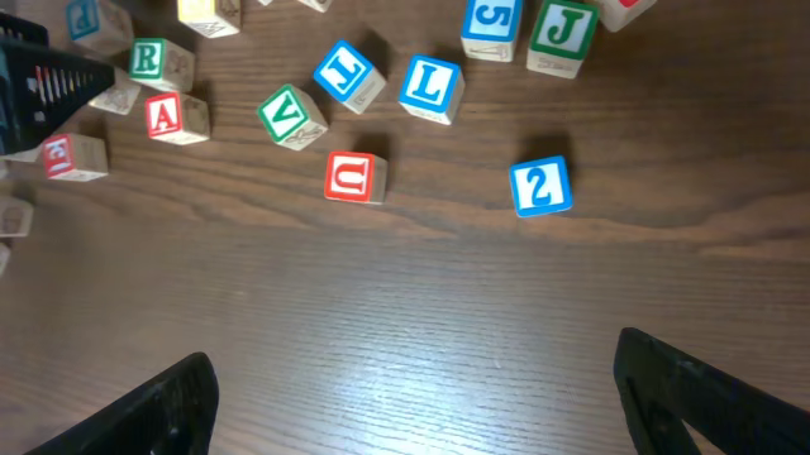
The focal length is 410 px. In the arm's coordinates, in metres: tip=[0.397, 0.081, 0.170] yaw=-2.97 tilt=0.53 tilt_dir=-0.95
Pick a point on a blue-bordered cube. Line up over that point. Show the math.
Blue-bordered cube: at (541, 185)
Where the gripper would land: (469, 291)
Gap right in the image ≈ 0.042 m
Gap up in the image ≈ 0.064 m
Image right, in the arm's axes = (cos(yaw), sin(yaw)) = (cos(-2.97), sin(-2.97)) = (-0.985, -0.171)
Image up, in the arm's axes = (-sin(yaw), cos(yaw)) = (0.171, -0.985)
Move = gap right × image right + gap up × image up = 0.042 × (-0.985, -0.171) + 0.064 × (0.171, -0.985) = (-0.030, -0.070) m
Goal = tip + move = (0.397, 0.081) + (-0.030, -0.070) = (0.367, 0.011) m
Length of the move = √((-0.030)² + (-0.070)²) = 0.076 m
Lined up before moving (within 0.02 m)? 0.076 ≥ 0.02, so no
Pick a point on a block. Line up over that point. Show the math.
Block: at (566, 20)
Where the gripper would land: (469, 291)
Gap right in the image ≈ 0.056 m
Gap up in the image ≈ 0.153 m
Image right, in the arm's axes = (cos(yaw), sin(yaw)) = (cos(-2.97), sin(-2.97)) = (-0.985, -0.171)
Image up, in the arm's axes = (-sin(yaw), cos(yaw)) = (0.171, -0.985)
Move = gap right × image right + gap up × image up = 0.056 × (-0.985, -0.171) + 0.153 × (0.171, -0.985) = (-0.029, -0.160) m
Goal = tip + move = (0.397, 0.081) + (-0.029, -0.160) = (0.368, -0.079) m
Length of the move = √((-0.029)² + (-0.160)²) = 0.163 m
Lined up before moving (within 0.02 m)? 0.163 ≥ 0.02, so no
